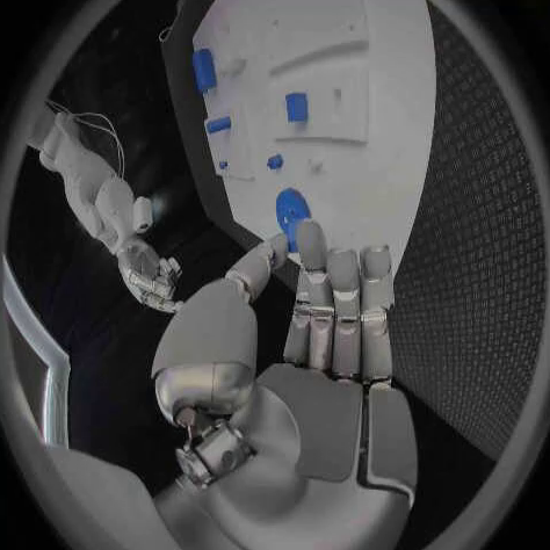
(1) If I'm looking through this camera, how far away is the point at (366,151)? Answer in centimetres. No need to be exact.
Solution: 11 centimetres
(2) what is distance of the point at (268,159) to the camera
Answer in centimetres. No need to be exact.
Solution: 18 centimetres
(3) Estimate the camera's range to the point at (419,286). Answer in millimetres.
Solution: 120 millimetres
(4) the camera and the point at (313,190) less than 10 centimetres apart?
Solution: nope
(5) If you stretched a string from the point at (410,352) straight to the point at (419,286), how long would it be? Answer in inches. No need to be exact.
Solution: 3 inches
